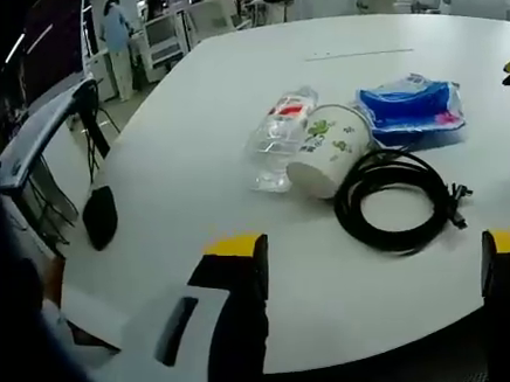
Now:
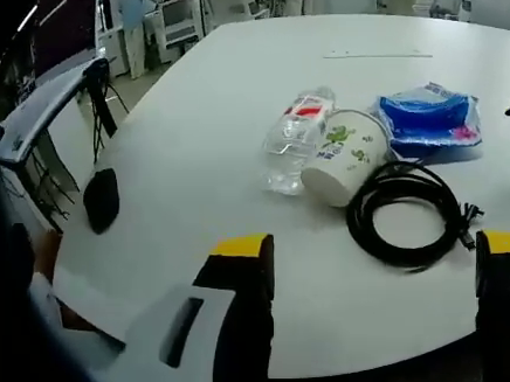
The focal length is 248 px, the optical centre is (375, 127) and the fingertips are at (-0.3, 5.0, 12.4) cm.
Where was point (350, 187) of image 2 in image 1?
[334, 177]
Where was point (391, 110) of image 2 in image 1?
[371, 102]
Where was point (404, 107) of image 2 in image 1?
[384, 98]
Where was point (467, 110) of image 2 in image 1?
[448, 95]
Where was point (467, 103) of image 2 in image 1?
[447, 89]
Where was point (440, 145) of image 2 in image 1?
[423, 131]
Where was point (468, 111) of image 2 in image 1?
[449, 96]
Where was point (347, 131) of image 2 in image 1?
[328, 124]
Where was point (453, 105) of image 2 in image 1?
[433, 92]
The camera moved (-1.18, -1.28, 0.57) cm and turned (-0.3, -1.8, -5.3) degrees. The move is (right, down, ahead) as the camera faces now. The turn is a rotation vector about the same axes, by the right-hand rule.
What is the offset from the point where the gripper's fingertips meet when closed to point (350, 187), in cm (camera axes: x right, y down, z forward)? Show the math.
Same point in image 1: (334, 177)
Lens distortion: too large to triangulate
Depth by eye ≈ 21.0 cm
Right of the camera = (x - centre x) · depth / focal length = (350 - 375) · 21.0 / 248 = -2.1 cm
Down from the camera = (y - centre y) · depth / focal length = (187 - 127) · 21.0 / 248 = 5.1 cm
From the fingertips = (right, down, depth) - fingertips = (-2.1, 5.1, 21.0) - (-0.3, 5.0, 12.4) = (-1.8, 0.1, 8.6) cm
Is that point where the fingertips would close? no
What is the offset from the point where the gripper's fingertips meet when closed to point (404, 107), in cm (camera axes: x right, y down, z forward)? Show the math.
Same point in image 1: (384, 98)
Lens distortion: small
Without the rotation = (384, 98) rotated by (0.3, 1.8, 5.3) degrees = (395, 98)
Disparity in x = 395 - 404 = -9 px, too small to triangulate
Depth by eye ≈ 31.6 cm
Right of the camera = (x - centre x) · depth / focal length = (404 - 375) · 31.6 / 248 = 3.7 cm
Down from the camera = (y - centre y) · depth / focal length = (107 - 127) · 31.6 / 248 = -2.5 cm
From the fingertips = (right, down, depth) - fingertips = (3.7, -2.5, 31.6) - (-0.3, 5.0, 12.4) = (4.0, -7.5, 19.2) cm
Is that point where the fingertips would close? no
